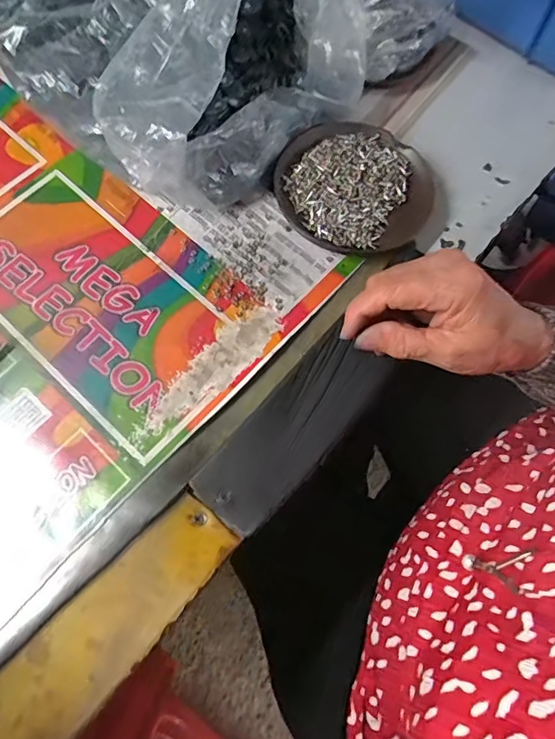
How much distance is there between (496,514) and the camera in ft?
1.11

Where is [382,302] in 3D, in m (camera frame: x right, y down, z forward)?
(0.060, -0.039, 0.291)

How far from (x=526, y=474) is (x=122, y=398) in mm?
278

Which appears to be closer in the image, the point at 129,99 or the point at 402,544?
the point at 129,99

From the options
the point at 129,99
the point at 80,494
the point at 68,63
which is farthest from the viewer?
the point at 68,63

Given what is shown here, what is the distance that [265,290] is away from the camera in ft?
1.17

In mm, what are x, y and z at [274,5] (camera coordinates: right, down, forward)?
(-3, -304, 417)

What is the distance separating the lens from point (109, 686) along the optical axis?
0.904 feet

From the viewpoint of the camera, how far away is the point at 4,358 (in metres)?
0.33

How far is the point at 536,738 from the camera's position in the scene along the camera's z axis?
0.21m

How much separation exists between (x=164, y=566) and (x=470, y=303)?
0.755ft

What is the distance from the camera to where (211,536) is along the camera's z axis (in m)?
0.30

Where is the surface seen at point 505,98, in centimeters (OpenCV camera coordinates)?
(19.2, -22.9, 42.5)

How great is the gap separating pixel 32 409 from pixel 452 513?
299mm

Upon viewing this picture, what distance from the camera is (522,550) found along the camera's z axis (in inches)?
11.59

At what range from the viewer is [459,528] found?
0.35 m

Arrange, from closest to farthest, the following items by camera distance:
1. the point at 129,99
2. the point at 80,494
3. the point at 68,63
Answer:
the point at 80,494 < the point at 129,99 < the point at 68,63

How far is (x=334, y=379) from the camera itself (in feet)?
1.08

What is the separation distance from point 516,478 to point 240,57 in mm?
388

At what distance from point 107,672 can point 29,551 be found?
8.0 centimetres

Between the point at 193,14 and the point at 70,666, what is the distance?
423 mm

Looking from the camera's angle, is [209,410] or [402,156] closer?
[209,410]

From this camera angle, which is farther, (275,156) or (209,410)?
(275,156)
